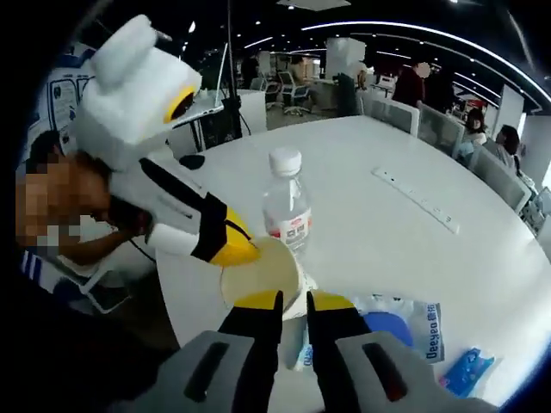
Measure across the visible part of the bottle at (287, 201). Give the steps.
Physical size ≈ 5.4 cm
Edges: (263, 201), (308, 201)
Apparent size = 308 - 263 = 45 px
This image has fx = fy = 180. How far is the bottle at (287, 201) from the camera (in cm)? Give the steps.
Depth = focal length * physical size / apparent size = 180 * 5.4 / 45 = 21.6 cm
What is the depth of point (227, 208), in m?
0.163
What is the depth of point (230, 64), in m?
0.595
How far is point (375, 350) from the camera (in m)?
0.045
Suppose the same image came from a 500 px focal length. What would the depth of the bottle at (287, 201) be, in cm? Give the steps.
Depth = focal length * physical size / apparent size = 500 * 5.4 / 45 = 60.0 cm
